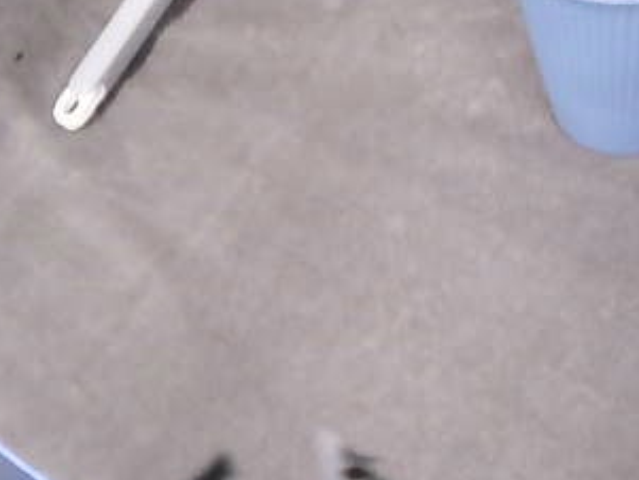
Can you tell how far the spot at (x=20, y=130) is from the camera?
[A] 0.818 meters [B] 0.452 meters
[B] 0.452 meters

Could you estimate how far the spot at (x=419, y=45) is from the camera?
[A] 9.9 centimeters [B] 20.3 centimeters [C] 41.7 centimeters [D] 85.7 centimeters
[C] 41.7 centimeters

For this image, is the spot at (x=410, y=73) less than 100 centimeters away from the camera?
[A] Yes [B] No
[A] Yes

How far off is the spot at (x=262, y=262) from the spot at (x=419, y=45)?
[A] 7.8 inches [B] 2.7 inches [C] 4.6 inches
[C] 4.6 inches

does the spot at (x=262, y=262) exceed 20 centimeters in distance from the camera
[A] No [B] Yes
[B] Yes

